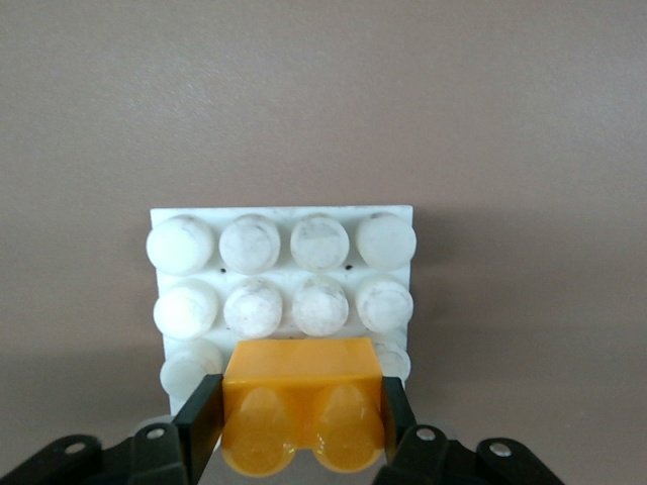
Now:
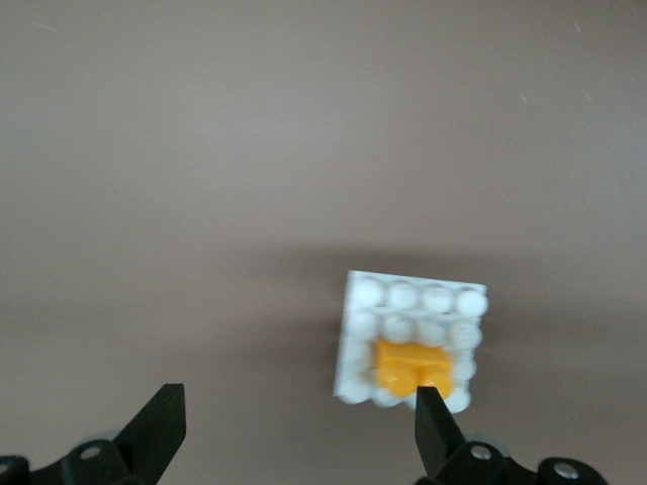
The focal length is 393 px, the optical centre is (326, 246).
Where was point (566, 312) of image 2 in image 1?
[566, 241]
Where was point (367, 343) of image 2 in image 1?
[198, 344]
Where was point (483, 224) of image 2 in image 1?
[398, 85]
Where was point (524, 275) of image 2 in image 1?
[485, 179]
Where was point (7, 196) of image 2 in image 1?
out of view
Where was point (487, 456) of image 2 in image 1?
on the gripper
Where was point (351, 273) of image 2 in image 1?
[152, 215]
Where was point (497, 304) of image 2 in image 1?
[443, 240]
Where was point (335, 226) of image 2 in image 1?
[95, 119]
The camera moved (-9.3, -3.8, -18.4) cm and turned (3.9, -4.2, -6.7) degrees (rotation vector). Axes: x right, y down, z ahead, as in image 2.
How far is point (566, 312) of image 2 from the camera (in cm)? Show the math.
Same point in image 1: (566, 241)
Lens distortion: small
Without the rotation = (566, 241) rotated by (-3.9, 4.2, 6.7) degrees = (606, 299)
Disparity in x = 606 − 566 = 40 px
Pixels from centre = 606 − 326 = 280 px
Depth = (focal length × move right − pixels from centre × move ahead) ÷ disparity = (393 × (-9.3) − 280 × (-18.4)) ÷ 40 = (-3654.9 − (-5152)) ÷ 40 = 1497.1 ÷ 40 = 37.4 cm
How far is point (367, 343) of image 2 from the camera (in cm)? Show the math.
Same point in image 1: (198, 344)
Lens distortion: small
Without the rotation = (198, 344) rotated by (-3.9, 4.2, 6.7) degrees = (215, 356)
Disparity in x = 215 − 367 = -152 px
Pixels from centre = 215 − 326 = -111 px
Depth = (focal length × move right − pixels from centre × move ahead) ÷ disparity = (393 × (-9.3) − (-111) × (-18.4)) ÷ (-152) = (-3654.9 − 2042.4) ÷ (-152) = -5697.3 ÷ (-152) = 37.5 cm
